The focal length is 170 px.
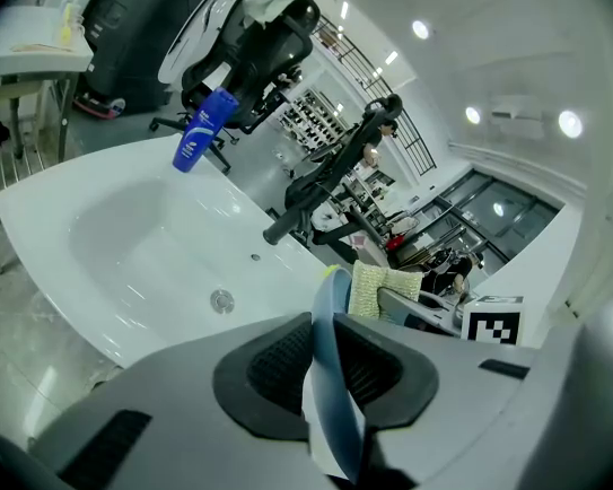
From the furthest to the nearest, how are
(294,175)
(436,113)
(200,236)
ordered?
(436,113) → (294,175) → (200,236)

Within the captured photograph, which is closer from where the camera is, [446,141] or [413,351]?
[413,351]

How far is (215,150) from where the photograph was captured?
1.07m

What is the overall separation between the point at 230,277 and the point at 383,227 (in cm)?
523.0

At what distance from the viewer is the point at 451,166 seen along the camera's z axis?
4.48 meters

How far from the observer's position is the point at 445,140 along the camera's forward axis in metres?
4.29

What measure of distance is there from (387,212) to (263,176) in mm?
4939

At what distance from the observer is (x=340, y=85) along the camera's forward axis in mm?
3841

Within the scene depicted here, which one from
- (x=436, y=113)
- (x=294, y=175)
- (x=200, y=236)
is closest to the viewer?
(x=200, y=236)

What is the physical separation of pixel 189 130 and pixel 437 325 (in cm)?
48.0

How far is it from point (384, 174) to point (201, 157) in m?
6.38

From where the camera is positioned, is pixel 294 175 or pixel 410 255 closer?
pixel 294 175

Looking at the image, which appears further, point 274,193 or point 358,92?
point 358,92

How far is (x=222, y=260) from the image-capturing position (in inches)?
12.93

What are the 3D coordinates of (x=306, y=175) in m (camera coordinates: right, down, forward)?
(-0.003, -0.397, 0.923)

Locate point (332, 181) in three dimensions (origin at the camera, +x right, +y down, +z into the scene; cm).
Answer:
(12.4, -30.8, 77.7)

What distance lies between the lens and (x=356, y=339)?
84 mm

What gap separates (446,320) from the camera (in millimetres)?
156

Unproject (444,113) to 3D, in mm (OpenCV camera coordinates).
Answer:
(4526, -4315, 3650)

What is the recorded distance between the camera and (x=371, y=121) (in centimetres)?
58.1

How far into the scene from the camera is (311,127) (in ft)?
14.59

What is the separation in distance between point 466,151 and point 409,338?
718.8cm

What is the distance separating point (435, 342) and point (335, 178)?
0.80m
